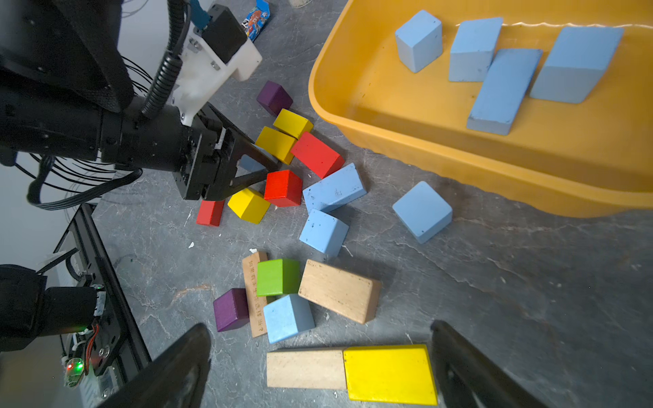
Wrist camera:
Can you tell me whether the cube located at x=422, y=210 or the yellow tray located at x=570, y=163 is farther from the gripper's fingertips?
the yellow tray
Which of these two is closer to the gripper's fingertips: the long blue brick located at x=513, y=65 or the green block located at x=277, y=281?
the green block
